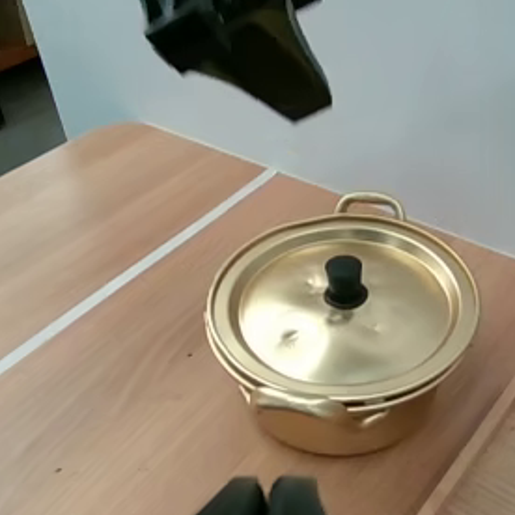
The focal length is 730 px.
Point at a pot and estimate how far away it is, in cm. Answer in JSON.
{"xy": [340, 318], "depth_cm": 44.3}
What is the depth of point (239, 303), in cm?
46.9
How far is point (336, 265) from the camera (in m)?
0.442
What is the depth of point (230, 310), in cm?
45.8
